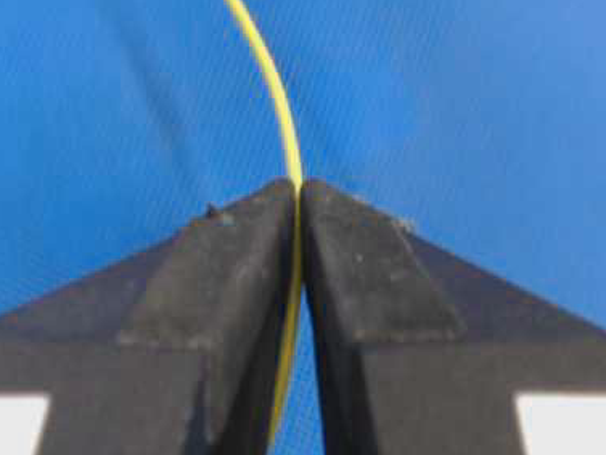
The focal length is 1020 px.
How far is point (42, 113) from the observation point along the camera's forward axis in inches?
8.05

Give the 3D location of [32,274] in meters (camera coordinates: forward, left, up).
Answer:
(0.199, 0.053, -0.009)

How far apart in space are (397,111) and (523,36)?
0.032m

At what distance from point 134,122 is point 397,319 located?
0.422 ft

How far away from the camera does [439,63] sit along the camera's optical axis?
214 millimetres

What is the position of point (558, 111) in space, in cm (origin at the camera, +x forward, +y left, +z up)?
(21.5, -5.4, 2.4)

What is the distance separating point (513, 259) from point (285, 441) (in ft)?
0.191

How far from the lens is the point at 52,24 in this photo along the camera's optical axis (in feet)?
0.677

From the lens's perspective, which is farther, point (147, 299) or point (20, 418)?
point (147, 299)

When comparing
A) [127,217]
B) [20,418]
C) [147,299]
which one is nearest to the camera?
[20,418]

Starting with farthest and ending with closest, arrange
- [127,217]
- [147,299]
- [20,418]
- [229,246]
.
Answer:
1. [127,217]
2. [229,246]
3. [147,299]
4. [20,418]

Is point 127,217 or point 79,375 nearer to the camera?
point 79,375

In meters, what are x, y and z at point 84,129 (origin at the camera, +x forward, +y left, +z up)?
(0.205, 0.044, 0.020)

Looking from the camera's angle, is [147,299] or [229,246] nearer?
[147,299]

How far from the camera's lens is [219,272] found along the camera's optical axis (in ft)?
0.331

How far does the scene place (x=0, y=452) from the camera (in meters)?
0.068

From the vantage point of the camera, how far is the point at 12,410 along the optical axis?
0.071 m

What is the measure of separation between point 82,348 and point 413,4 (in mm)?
154

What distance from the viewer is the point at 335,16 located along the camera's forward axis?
8.40 inches

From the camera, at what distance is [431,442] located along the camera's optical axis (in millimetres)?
70

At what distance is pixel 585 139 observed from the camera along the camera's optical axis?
0.215m

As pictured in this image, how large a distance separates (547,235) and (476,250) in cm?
1.5

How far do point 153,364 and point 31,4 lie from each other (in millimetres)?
149
